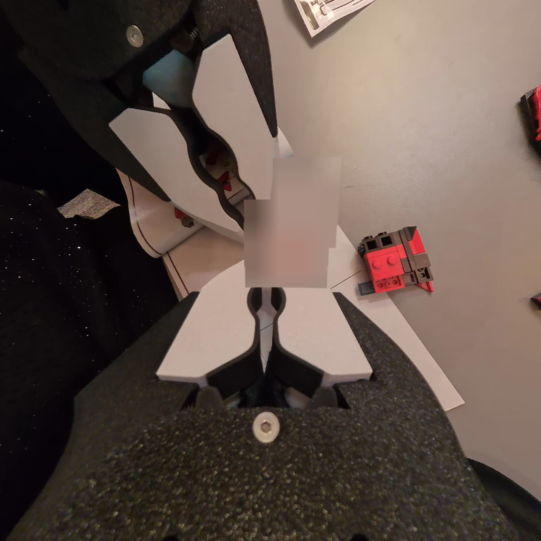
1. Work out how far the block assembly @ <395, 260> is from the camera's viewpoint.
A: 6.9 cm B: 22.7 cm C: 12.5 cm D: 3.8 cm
C: 12.5 cm
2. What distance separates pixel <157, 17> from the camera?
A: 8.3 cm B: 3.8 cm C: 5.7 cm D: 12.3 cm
A: 8.3 cm
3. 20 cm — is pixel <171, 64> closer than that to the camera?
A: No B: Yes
B: Yes
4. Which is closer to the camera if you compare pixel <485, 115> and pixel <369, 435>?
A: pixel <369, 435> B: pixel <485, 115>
A: pixel <369, 435>
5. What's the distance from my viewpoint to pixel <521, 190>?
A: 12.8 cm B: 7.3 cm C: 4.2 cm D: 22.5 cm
A: 12.8 cm
